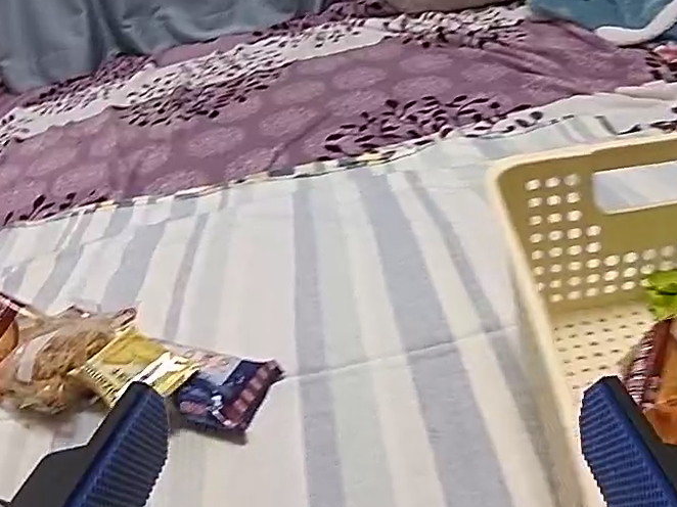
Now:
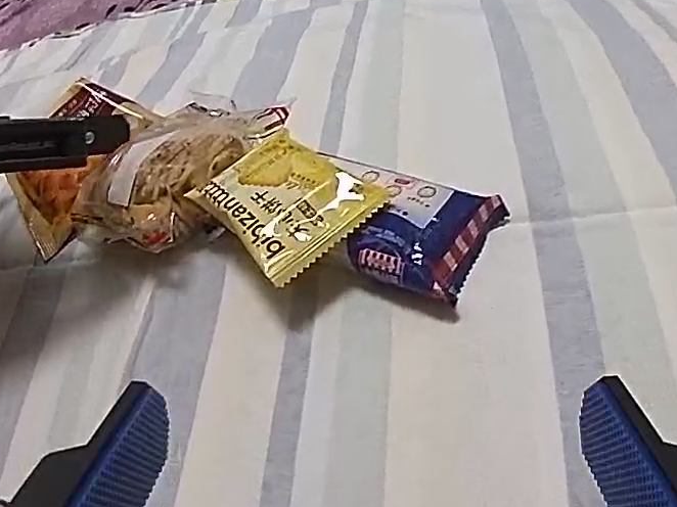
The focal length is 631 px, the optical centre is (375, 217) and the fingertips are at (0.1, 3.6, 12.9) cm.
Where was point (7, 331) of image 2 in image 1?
out of view
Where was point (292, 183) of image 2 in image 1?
[135, 362]
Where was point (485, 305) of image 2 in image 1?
[265, 431]
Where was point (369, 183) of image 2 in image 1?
[187, 358]
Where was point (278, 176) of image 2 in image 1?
[127, 357]
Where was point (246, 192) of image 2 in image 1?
[107, 369]
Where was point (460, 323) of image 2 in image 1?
[248, 445]
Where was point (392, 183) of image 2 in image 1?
[202, 357]
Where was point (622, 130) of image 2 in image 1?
[374, 303]
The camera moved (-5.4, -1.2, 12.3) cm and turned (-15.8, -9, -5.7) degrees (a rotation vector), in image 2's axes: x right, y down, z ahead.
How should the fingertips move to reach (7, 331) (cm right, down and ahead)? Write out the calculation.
Match in image 1: out of view, so can't triangulate
Depth ≈ 26.1 cm
Right of the camera ≈ -17.6 cm
Down from the camera ≈ 5.5 cm
Offset = (right, down, depth) − fingertips = (-17.6, 5.5, 26.1) − (0.1, 3.6, 12.9) = (-17.7, 1.9, 13.2) cm
Between the fingers? no
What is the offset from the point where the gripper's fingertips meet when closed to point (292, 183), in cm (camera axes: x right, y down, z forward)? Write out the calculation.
Match in image 1: (135, 362)
Lens distortion: too large to triangulate
Depth ≈ 24.6 cm
Right of the camera = (x − centre x) × depth / focal length = (292 − 375) × 24.6 / 631 = -3.2 cm
Down from the camera = (y − centre y) × depth / focal length = (183 − 217) × 24.6 / 631 = -1.3 cm
Offset = (right, down, depth) − fingertips = (-3.2, -1.3, 24.6) − (0.1, 3.6, 12.9) = (-3.3, -4.9, 11.7) cm
Between the fingers? no
